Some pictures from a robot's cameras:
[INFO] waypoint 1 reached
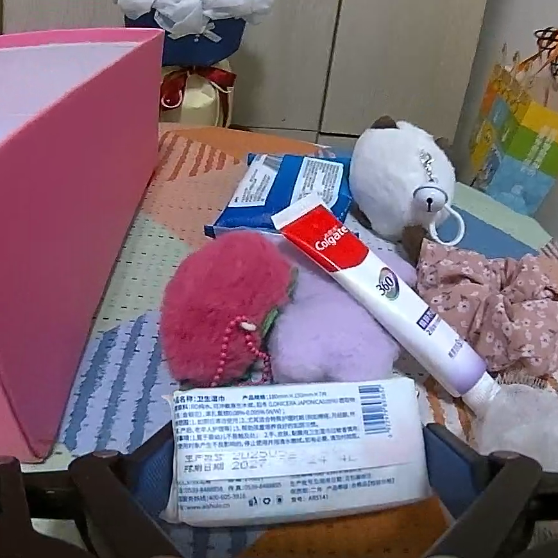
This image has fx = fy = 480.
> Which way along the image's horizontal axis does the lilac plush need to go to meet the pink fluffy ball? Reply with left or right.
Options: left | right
left
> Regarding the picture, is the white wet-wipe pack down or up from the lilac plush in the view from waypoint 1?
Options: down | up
down
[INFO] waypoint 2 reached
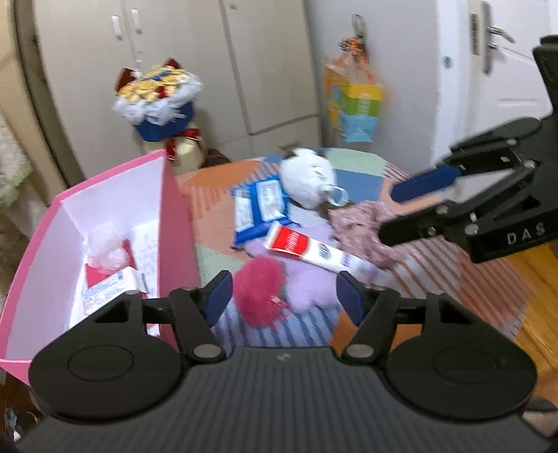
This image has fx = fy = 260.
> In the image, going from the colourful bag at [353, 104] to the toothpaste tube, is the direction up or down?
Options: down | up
down
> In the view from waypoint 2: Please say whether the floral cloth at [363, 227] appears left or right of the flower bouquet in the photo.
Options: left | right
right
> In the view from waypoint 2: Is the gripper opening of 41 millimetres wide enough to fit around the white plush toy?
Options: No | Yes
No
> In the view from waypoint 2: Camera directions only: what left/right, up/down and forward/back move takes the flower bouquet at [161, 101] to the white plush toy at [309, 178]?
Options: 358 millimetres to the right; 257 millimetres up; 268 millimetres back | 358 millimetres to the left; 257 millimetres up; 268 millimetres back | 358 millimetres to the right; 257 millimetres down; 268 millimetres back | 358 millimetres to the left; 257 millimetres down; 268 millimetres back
358 millimetres to the right; 257 millimetres down; 268 millimetres back
